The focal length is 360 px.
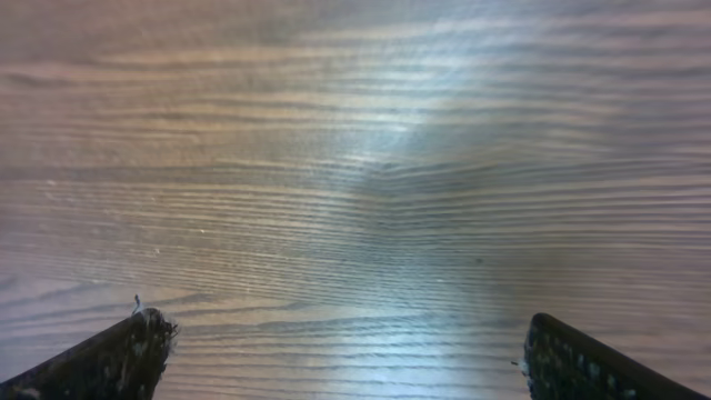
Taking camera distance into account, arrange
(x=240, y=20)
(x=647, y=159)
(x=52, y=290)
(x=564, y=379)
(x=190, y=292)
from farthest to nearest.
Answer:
(x=52, y=290), (x=190, y=292), (x=240, y=20), (x=647, y=159), (x=564, y=379)

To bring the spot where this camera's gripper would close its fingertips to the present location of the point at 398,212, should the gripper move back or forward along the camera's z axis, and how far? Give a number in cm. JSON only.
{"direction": "forward", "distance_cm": 11.4}

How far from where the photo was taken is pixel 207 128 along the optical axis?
22.7cm

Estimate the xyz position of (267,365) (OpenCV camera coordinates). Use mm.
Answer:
(-60, 118, 254)

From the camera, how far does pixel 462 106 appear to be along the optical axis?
18.9 centimetres

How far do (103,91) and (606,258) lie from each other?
0.322 m

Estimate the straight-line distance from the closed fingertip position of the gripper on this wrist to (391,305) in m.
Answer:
0.133

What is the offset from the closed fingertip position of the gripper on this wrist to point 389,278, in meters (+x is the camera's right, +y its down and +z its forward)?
(0.023, 0.014, 0.124)

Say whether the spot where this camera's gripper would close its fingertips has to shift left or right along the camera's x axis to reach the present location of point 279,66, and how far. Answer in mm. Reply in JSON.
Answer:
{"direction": "left", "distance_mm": 42}

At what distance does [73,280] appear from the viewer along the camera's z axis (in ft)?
0.928

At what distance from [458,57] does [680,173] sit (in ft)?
0.396

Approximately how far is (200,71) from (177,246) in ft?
0.392

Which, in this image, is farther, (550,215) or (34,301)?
(34,301)

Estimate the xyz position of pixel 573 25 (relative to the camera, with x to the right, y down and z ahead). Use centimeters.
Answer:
(10.5, -8.2, 17.0)

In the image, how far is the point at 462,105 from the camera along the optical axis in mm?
189

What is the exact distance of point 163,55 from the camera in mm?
224

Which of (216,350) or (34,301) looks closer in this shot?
(216,350)

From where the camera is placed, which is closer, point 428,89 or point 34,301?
point 428,89

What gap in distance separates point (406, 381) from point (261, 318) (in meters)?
0.105

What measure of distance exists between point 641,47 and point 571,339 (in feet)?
0.522

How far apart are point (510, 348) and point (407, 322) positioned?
6.1 cm

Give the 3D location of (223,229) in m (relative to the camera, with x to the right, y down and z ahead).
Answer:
(-0.085, 0.021, 0.240)

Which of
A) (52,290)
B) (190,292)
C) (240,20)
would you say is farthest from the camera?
(52,290)

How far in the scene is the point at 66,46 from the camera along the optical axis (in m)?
0.240

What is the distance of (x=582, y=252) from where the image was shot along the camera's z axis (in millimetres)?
190

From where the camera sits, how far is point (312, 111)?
0.209m

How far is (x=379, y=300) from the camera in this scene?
22.3 centimetres
